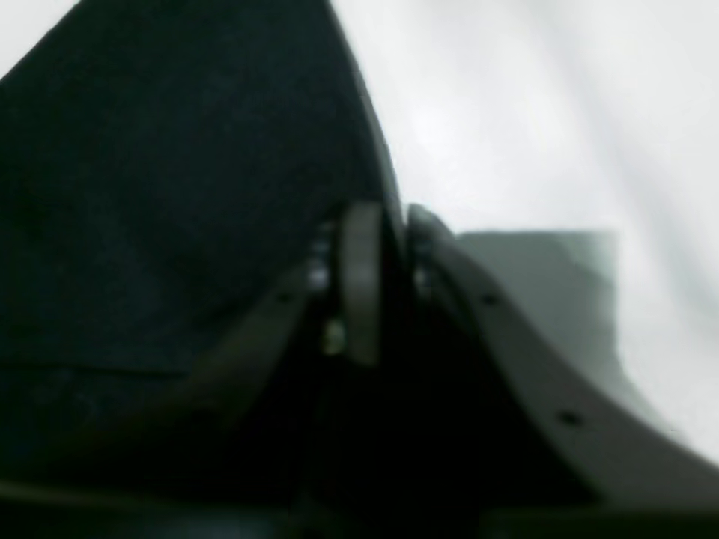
Q: From this vantage point, how far off is point [618, 377]?
A: around 4.2 inches
Q: Estimate the distance between the camera and point [667, 198].
A: around 3.9 inches
Q: I'd like the distance from the camera to point [697, 123].
A: around 3.7 inches
Q: What is the direct line distance between point [697, 123] and point [580, 354]?
A: around 2.6 inches
Q: What depth would a depth sensor at the camera report for point [484, 193]?
A: around 4.4 inches
Q: Report the depth value at point [590, 83].
A: around 4.0 inches
Q: Please report the distance between the lens and point [685, 217].
A: around 3.8 inches
Q: Give me the direct distance from point [618, 377] to point [685, 217].
A: around 1.8 inches
